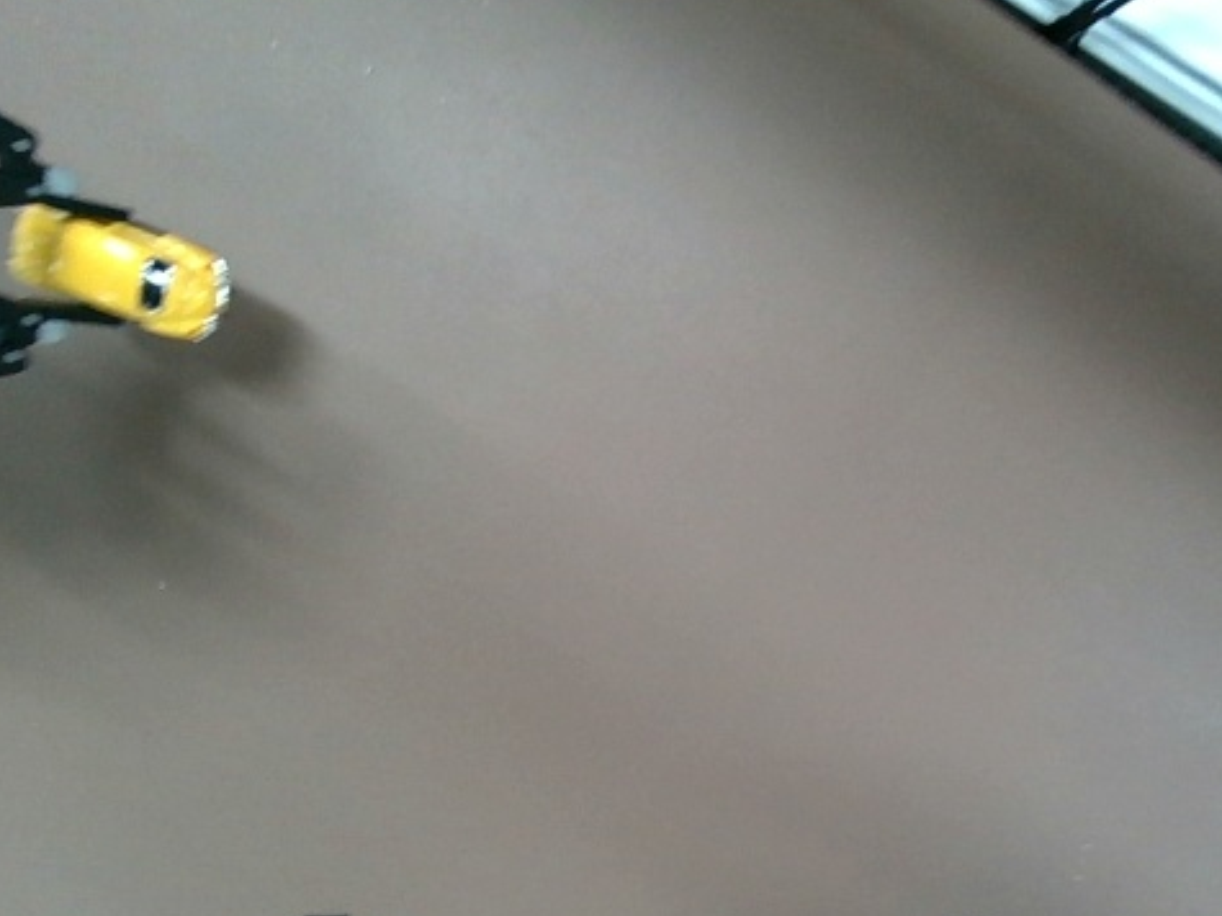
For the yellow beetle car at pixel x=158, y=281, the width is forty-five millimetres.
